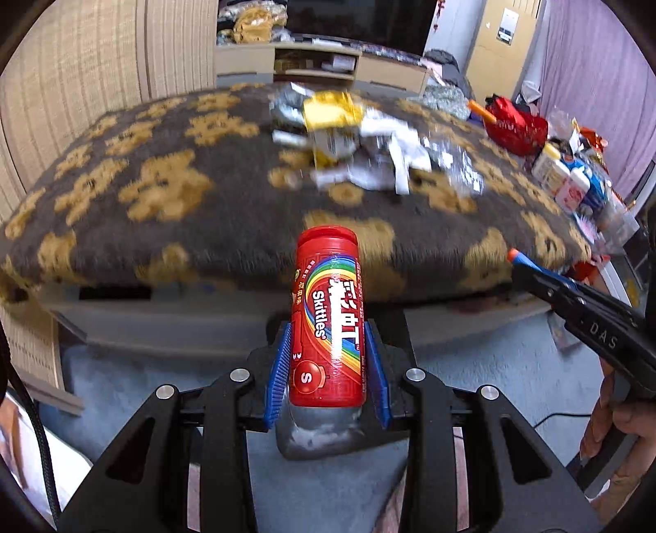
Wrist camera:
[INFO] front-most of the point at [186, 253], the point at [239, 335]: the point at [186, 253]
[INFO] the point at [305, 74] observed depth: 1275 millimetres
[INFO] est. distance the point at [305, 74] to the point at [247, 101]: 1241 millimetres
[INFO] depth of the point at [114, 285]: 191 millimetres
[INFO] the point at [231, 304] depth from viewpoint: 333 millimetres
